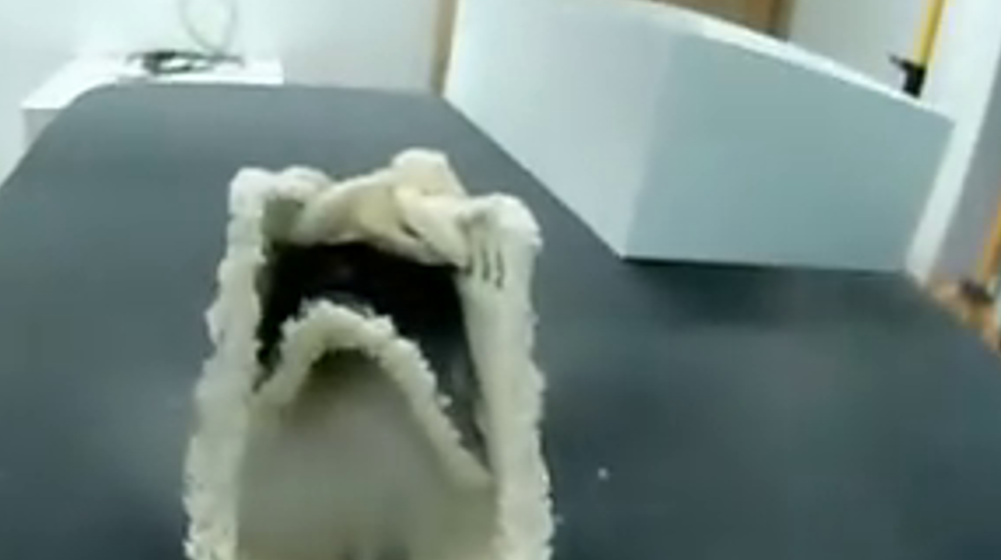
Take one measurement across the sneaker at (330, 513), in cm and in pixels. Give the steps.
Physical size ~ 7.5 cm
Endpoints: (191, 519), (547, 504)
Size in pixels = sqrt((547 - 191)**2 + (519 - 504)**2) = 356 px
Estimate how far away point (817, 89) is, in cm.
38.9
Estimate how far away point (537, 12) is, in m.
0.51
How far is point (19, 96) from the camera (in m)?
1.38
